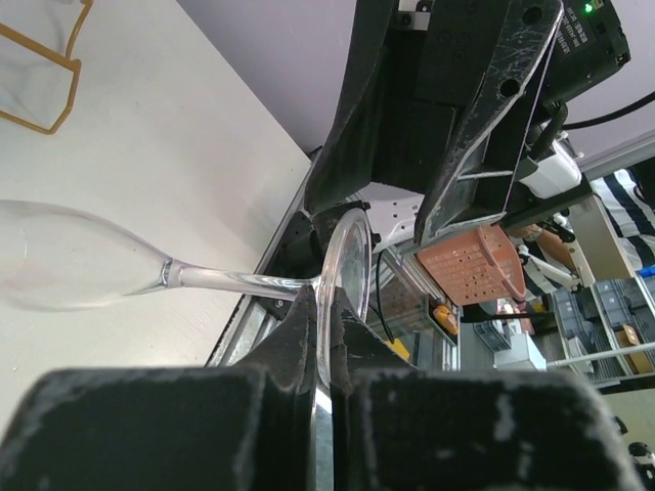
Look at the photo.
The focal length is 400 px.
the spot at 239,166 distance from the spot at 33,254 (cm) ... 32
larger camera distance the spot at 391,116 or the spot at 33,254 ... spot at 33,254
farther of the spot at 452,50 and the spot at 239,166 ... spot at 239,166
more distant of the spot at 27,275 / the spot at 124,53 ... spot at 124,53
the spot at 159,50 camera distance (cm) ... 57
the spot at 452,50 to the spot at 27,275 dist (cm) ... 37
